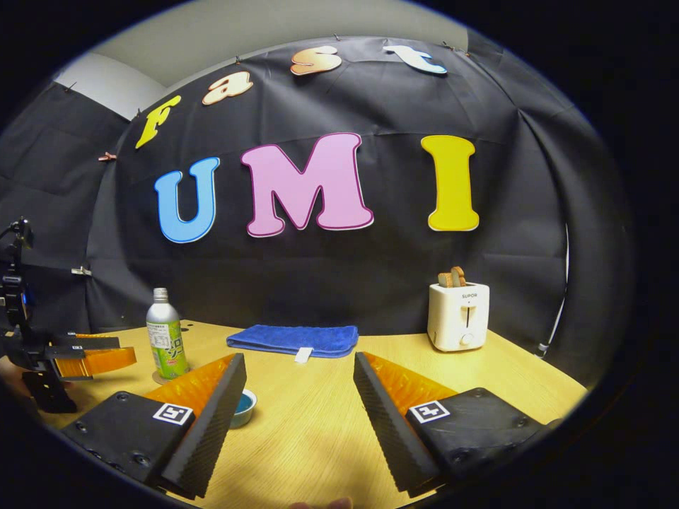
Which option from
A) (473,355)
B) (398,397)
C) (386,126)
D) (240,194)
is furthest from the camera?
(240,194)

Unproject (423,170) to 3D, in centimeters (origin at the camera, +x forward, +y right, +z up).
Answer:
(58.9, 25.1, 27.3)

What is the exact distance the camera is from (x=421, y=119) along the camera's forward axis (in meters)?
0.57

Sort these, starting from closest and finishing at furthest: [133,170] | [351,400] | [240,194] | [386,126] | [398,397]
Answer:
1. [398,397]
2. [351,400]
3. [386,126]
4. [240,194]
5. [133,170]

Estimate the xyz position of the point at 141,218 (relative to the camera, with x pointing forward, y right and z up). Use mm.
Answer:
(813, -980, 225)

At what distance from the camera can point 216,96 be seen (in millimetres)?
791

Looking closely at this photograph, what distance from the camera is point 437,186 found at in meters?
0.58

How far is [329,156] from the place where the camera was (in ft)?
2.15

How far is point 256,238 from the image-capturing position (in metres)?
0.72

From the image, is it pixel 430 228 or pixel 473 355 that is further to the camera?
pixel 430 228

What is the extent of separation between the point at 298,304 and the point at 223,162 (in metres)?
0.67

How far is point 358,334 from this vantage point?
0.69 metres

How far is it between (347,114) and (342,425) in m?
0.91

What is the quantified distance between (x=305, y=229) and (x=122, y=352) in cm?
60.3

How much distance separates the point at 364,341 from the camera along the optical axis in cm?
64.3

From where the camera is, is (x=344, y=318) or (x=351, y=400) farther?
(x=344, y=318)

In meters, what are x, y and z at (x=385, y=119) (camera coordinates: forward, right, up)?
(0.605, 0.168, 0.488)

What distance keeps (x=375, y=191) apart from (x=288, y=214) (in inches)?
10.94

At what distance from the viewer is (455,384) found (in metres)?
0.30

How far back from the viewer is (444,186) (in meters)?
0.57

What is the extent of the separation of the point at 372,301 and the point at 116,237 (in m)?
1.37

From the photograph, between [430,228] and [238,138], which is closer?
[430,228]

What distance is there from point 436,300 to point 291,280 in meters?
0.44
